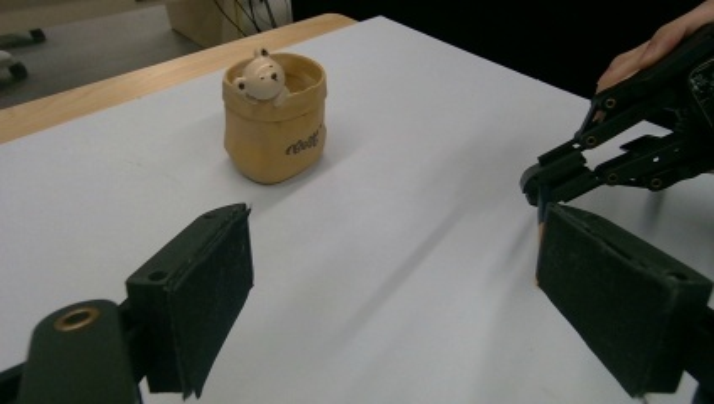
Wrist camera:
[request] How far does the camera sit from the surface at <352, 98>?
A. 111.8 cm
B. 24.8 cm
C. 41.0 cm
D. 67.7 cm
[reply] C
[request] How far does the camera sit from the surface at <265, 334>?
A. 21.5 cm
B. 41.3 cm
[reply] A
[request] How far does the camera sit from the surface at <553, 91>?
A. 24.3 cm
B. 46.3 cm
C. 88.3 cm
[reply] B
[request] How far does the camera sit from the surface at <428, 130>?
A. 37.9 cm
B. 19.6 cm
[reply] A
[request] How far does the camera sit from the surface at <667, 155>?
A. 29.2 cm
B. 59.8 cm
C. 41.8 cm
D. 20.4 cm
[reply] D
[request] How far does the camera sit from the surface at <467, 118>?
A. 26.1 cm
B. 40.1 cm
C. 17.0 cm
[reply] B
